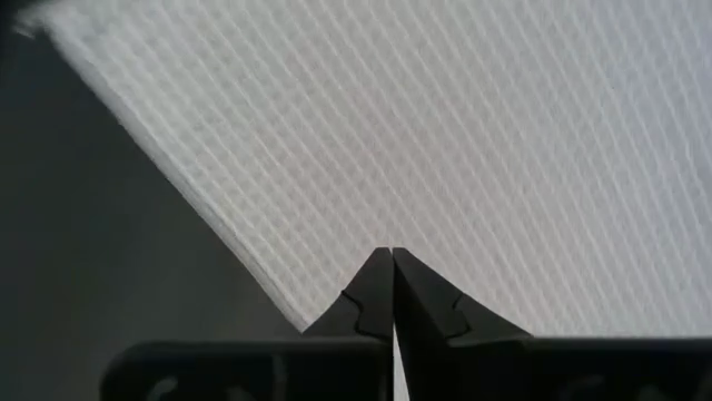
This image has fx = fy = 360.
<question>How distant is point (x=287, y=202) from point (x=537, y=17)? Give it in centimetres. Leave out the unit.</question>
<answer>13.4</answer>
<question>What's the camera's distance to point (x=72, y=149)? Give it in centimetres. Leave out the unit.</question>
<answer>15.6</answer>
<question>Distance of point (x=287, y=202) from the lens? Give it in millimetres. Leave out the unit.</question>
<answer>165</answer>
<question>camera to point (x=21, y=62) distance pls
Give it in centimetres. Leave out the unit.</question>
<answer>14.7</answer>
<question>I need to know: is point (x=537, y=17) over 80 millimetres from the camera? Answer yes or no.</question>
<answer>yes</answer>
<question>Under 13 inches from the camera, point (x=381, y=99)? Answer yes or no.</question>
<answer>yes</answer>
